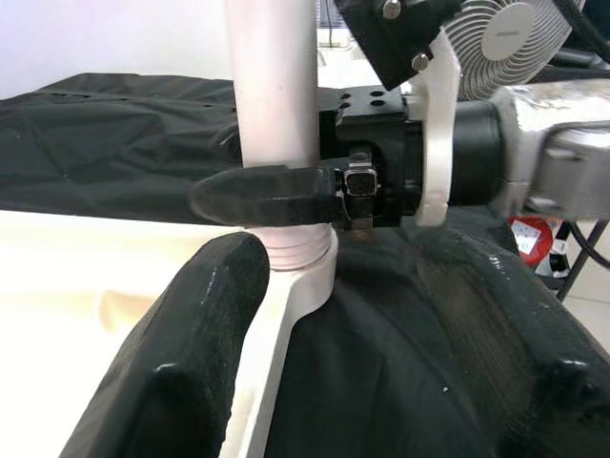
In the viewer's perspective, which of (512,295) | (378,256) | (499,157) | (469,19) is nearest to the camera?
(512,295)

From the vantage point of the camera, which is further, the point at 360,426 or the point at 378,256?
the point at 378,256

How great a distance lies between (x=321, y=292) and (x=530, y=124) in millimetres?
134

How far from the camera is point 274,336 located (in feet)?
0.605

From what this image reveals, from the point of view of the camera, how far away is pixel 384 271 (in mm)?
258

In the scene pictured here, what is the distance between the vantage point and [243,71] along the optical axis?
0.163m

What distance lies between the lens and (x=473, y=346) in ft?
0.234

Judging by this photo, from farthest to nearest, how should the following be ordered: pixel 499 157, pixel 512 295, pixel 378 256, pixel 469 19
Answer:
pixel 469 19, pixel 378 256, pixel 499 157, pixel 512 295

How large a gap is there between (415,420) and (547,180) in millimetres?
116

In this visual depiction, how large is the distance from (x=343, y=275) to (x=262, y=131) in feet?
0.398

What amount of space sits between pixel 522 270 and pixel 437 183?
0.086 meters

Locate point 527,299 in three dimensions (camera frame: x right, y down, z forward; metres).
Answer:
(0.037, 0.012, 0.064)

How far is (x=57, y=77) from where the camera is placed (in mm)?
551

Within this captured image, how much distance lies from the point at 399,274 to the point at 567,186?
0.408 feet

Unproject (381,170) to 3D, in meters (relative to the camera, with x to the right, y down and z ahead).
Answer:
(0.031, -0.024, 0.161)

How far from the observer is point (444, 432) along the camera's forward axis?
0.169 m

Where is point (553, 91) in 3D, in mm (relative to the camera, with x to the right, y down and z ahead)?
(96, -54, 150)

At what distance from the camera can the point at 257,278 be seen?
95 mm

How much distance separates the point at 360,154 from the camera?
0.158m

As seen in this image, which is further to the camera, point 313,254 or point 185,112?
point 185,112

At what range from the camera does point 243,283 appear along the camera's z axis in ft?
0.275

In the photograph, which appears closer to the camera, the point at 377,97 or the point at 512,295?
the point at 512,295

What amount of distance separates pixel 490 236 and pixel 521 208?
0.130 metres
